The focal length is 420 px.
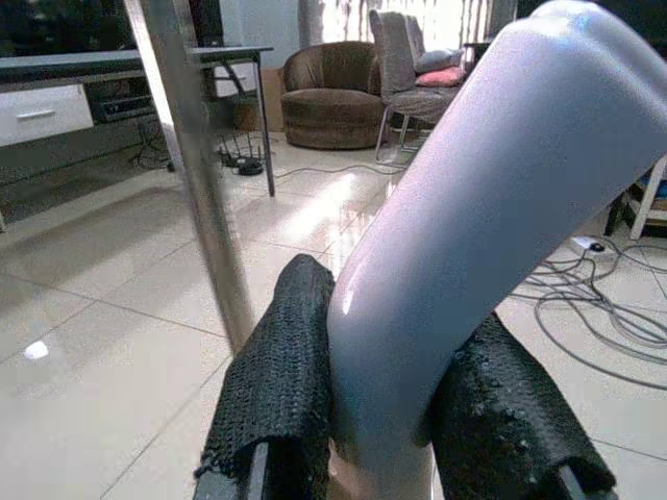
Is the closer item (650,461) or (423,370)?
(423,370)

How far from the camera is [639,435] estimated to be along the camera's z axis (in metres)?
0.783

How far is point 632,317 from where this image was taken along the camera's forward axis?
1.081 metres

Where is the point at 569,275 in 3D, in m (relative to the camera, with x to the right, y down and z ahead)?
(0.701, 0.084, 1.260)

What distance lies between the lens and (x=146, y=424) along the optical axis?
32.36 inches

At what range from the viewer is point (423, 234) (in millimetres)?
63

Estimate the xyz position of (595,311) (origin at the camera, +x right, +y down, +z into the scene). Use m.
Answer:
(0.681, 0.168, 1.100)

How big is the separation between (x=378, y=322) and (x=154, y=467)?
84.4 centimetres

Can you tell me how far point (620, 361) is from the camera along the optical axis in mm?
946

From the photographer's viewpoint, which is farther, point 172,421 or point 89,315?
point 89,315

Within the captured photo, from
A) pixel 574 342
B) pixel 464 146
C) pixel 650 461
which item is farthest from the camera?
pixel 574 342

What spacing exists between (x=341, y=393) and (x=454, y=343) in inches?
0.78

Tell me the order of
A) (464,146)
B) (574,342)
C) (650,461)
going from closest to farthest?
(464,146) → (650,461) → (574,342)

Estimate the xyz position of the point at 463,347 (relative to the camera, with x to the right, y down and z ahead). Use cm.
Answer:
(1.9, 1.5, 6.3)

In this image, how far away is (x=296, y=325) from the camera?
0.071m

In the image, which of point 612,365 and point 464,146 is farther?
point 612,365

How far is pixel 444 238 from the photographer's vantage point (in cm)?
6.1

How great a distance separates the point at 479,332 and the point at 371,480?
0.034 metres

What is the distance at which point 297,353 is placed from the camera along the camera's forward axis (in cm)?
6.5

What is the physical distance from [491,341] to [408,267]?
17 mm

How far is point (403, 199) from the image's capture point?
67 mm

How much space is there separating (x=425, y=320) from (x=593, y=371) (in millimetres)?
1054

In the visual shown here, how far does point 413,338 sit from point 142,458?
86.6 centimetres
